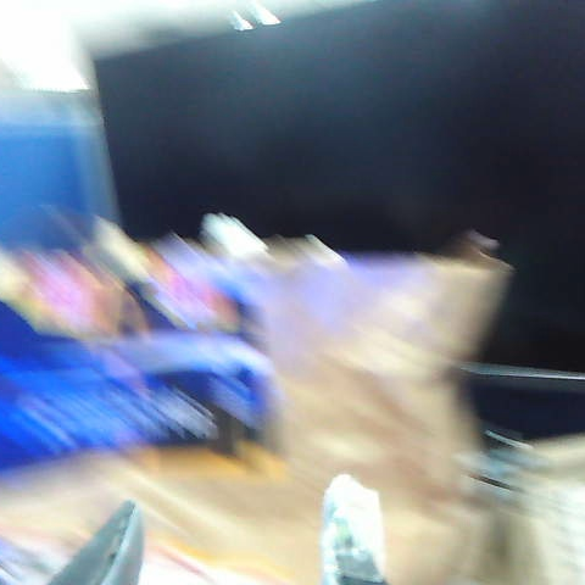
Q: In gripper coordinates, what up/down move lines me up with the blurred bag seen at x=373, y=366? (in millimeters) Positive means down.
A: 163
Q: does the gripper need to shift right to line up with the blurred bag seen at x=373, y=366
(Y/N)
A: Y.
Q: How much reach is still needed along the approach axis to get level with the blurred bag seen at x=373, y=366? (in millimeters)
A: 239
